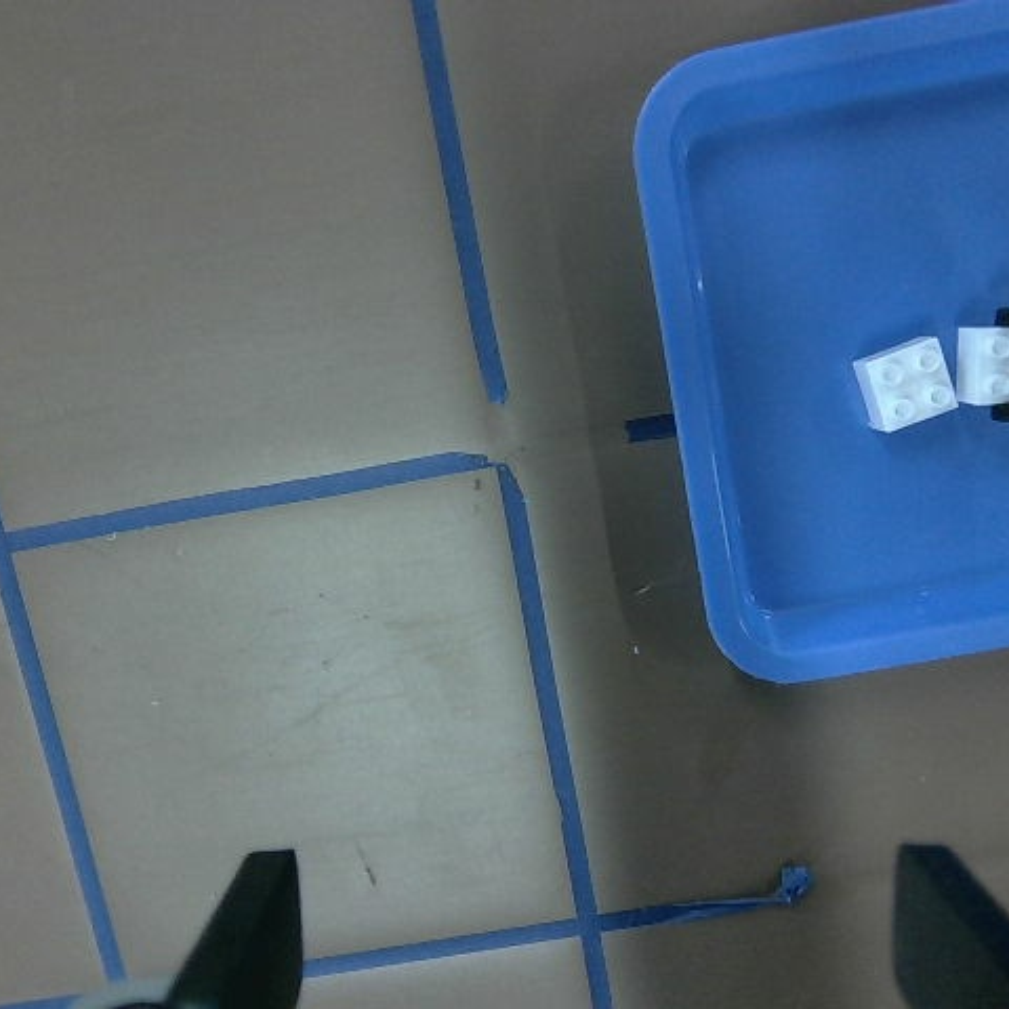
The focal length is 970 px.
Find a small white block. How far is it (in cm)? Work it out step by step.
Pixel: (902, 379)
Edge pixels: (865, 398), (947, 370)
Size in pixels = √((947 - 865)² + (398 - 370)²) = 87 px
Physical size ≈ 3.5 cm
Depth = focal length × physical size / size in pixels = 970 × 3.5 / 87 = 39.0 cm
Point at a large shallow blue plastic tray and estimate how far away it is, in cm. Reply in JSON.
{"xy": [860, 188], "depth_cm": 41.9}
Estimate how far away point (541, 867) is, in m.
0.479
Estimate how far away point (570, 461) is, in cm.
44.4
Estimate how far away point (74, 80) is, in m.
0.417
